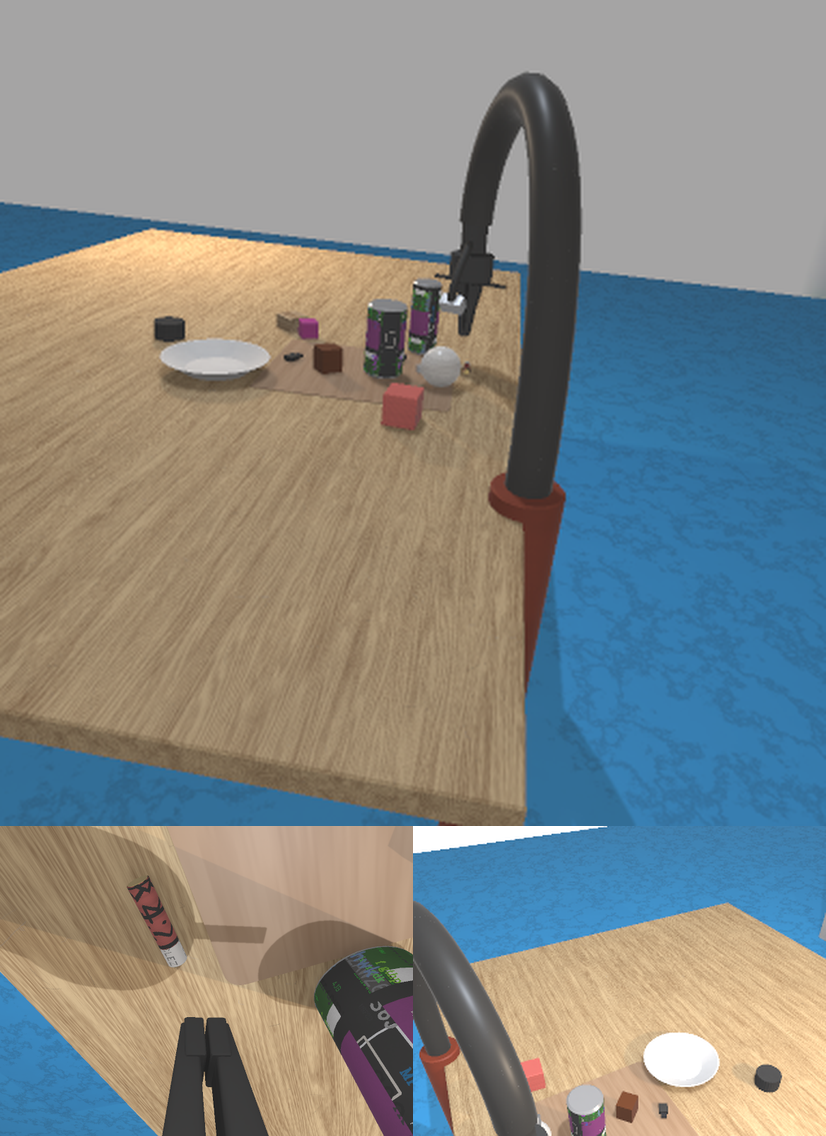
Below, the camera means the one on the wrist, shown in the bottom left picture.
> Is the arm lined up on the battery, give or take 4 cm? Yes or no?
Yes
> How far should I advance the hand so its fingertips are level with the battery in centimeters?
~4.8 cm
